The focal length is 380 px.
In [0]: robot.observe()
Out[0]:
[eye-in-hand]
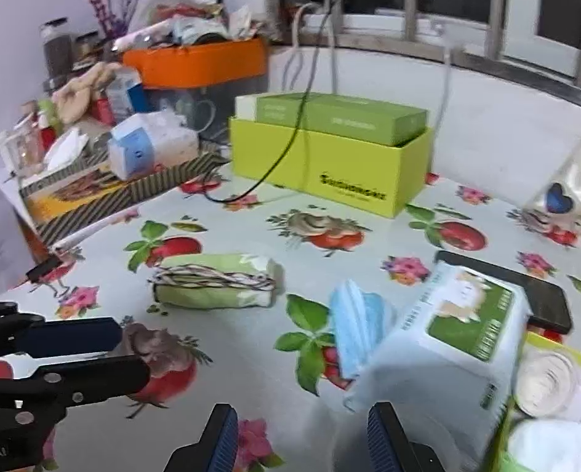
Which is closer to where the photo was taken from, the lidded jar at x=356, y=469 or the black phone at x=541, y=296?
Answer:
lidded jar
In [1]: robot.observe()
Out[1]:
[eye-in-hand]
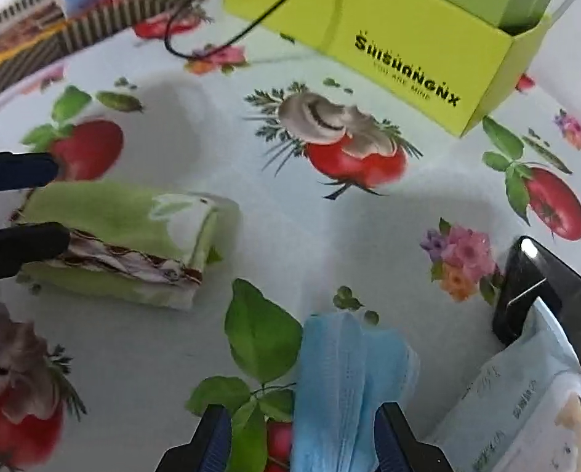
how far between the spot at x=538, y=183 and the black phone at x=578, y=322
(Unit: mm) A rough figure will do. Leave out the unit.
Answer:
120
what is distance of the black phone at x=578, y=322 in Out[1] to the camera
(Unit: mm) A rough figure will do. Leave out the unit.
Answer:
182
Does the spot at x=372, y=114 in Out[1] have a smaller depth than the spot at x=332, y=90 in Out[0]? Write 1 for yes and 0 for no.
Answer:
1
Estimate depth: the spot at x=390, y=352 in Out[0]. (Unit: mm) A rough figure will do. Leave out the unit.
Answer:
223
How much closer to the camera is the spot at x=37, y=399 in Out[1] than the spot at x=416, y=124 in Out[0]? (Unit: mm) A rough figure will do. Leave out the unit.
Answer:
338
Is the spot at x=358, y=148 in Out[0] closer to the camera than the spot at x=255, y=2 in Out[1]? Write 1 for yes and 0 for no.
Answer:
0
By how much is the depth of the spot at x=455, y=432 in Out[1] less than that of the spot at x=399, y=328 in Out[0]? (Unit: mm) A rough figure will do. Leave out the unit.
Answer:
125
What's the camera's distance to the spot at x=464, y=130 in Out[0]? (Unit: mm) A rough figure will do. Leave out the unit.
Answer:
538
